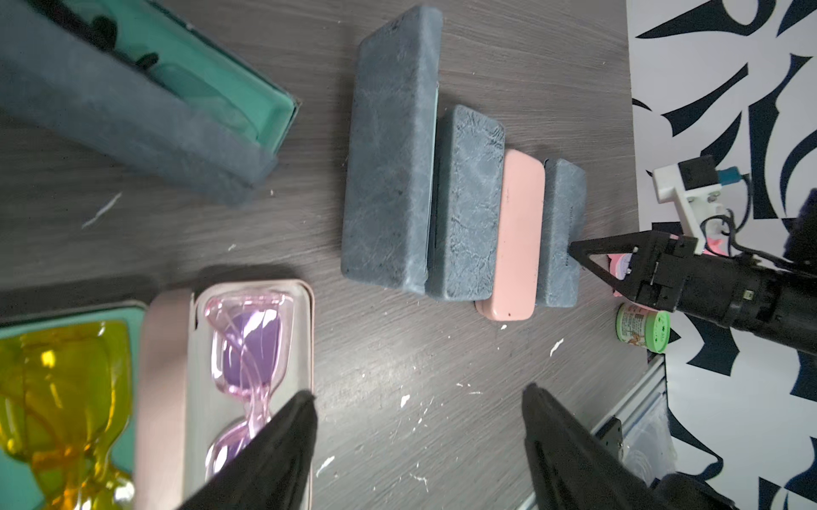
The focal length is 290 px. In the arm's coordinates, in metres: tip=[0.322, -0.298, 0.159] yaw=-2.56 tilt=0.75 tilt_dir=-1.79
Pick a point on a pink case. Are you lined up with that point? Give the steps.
Pink case: pixel (512, 301)
Spot straight below the gripper: (314, 325)
Error right in the picture: about 0.189 m
Error up in the picture: about 0.002 m
Picture right, in the arm's axes = (cos(yaw), sin(yaw)) = (cos(-2.56), sin(-2.56)) = (-0.836, -0.549)
Picture up, in the arm's axes = (-sin(yaw), cos(yaw)) = (0.549, -0.836)
Move = error right * picture right + error up * picture up = 0.189 * (-0.836, -0.549) + 0.002 * (0.549, -0.836) = (-0.157, -0.105) m
Goal = tip + move = (0.322, -0.298) + (-0.157, -0.105) = (0.165, -0.403) m
Length of the move = sqrt((-0.157)^2 + (-0.105)^2) = 0.189 m
Lined up (within 0.02 m)? 0.189 >= 0.02, so no
